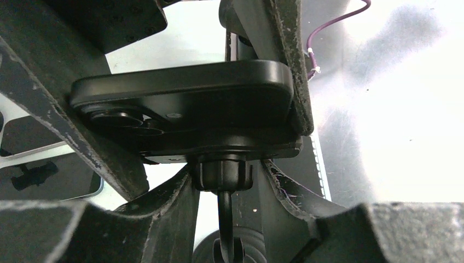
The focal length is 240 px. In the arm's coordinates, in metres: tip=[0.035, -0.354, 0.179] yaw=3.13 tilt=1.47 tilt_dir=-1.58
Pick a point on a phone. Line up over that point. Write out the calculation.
Phone: pixel (28, 136)
Going straight down, the gripper lands at: (237, 221)
Offset right in the image ≈ -0.319 m
Offset up in the image ≈ 0.125 m
Image right, in the arm's axes = (cos(yaw), sin(yaw)) = (cos(3.13), sin(3.13)) = (-1.000, 0.012)
Image up, in the arm's axes = (-sin(yaw), cos(yaw)) = (-0.012, -1.000)
Move = offset right * image right + offset up * image up = -0.319 * (-1.000, 0.012) + 0.125 * (-0.012, -1.000) = (0.318, -0.129) m
Target = tip + move = (0.035, -0.354) + (0.318, -0.129) = (0.353, -0.483) m
Length of the move = sqrt(0.318^2 + (-0.129)^2) = 0.343 m
Lined up to begin with (within 0.02 m)? 0.343 >= 0.02, so no
